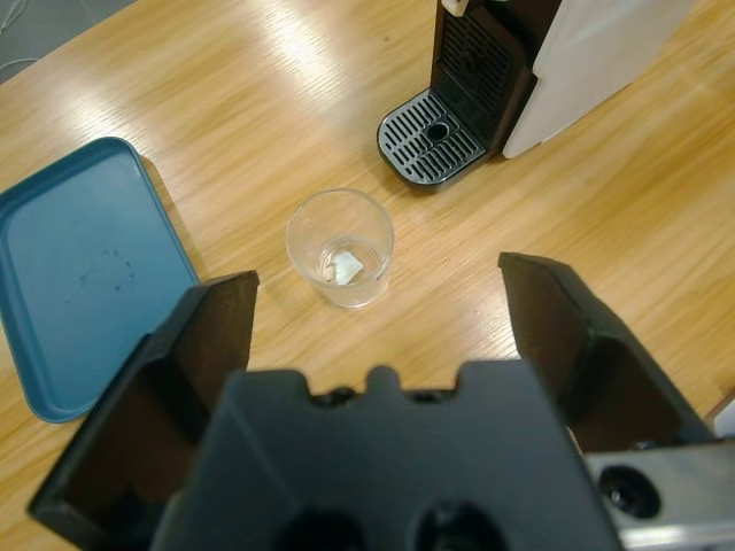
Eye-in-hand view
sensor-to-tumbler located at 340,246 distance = 0.309 meters
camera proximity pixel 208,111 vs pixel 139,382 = pixel 139,382
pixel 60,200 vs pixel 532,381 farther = pixel 60,200
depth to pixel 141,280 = 0.307 meters
